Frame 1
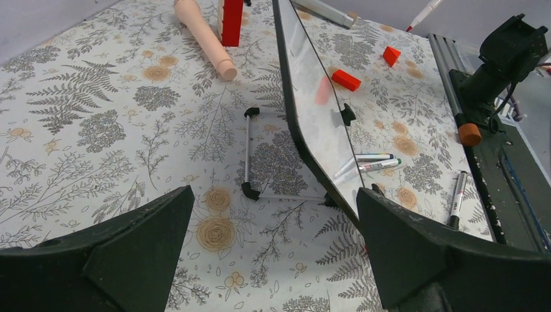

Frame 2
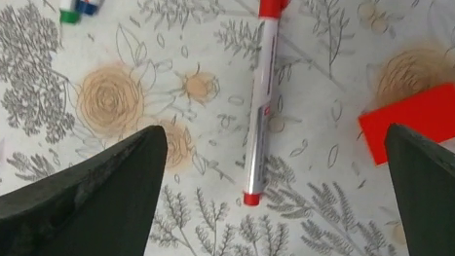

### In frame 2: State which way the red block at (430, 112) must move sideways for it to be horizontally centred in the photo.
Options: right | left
left

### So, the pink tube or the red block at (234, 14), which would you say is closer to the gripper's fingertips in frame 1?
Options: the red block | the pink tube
the pink tube

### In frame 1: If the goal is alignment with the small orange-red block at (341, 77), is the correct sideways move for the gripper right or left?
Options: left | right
right

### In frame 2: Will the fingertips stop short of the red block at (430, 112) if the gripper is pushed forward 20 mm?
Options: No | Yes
Yes

